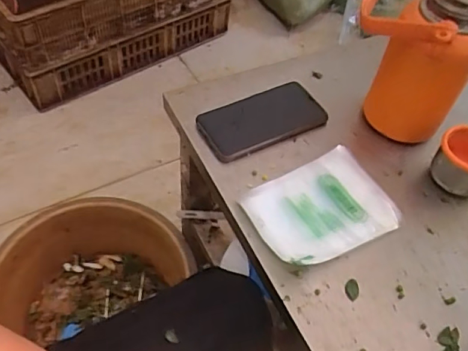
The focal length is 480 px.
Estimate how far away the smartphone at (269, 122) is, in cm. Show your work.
Edge pixels: (205, 142), (314, 99)
Real span parallel to the image plane ≈ 14.3 cm
Span in pixels = √((314 - 205)² + (142 - 99)²) = 117 px
Depth = focal length · real span / span in pixels = 480 · 14.3 / 117 = 58.7 cm
